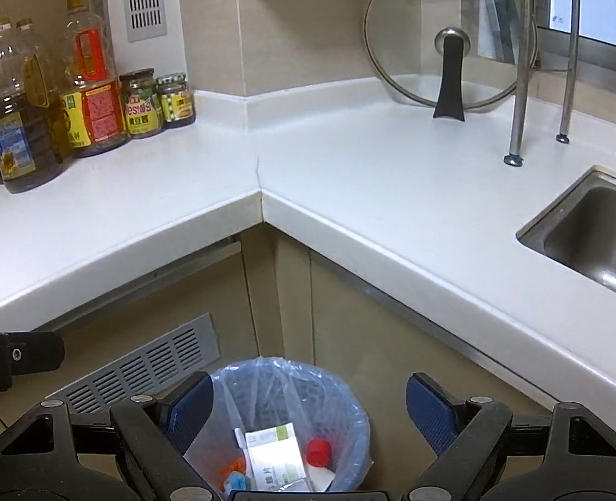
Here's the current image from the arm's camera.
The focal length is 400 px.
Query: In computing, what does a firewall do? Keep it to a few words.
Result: Filters network traffic
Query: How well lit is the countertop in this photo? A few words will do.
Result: Brightly and fairly evenly lit
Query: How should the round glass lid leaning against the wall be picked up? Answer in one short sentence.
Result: Grip it firmly by its dark knob and lift it gently so the glass doesn't knock against anything.
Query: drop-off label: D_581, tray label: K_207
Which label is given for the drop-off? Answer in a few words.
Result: D_581
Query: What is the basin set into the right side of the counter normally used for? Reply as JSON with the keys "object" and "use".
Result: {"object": "sink", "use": "washing dishes and food"}
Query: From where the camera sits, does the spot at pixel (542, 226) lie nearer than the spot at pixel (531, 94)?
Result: Yes.
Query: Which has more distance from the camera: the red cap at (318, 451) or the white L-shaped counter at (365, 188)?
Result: red cap
